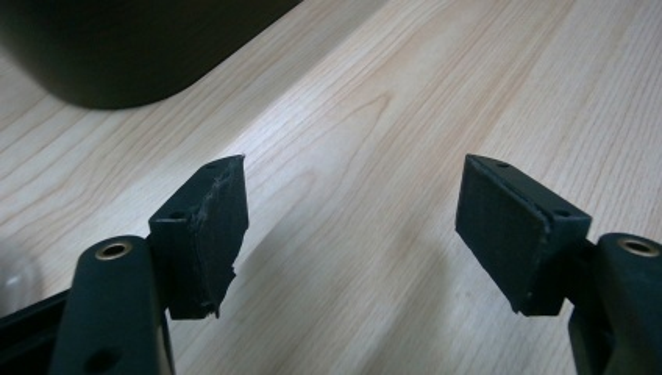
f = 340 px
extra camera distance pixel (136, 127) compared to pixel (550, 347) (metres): 0.03
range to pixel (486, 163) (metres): 0.09
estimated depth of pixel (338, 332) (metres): 0.10
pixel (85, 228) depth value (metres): 0.11
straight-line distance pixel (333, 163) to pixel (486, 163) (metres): 0.05
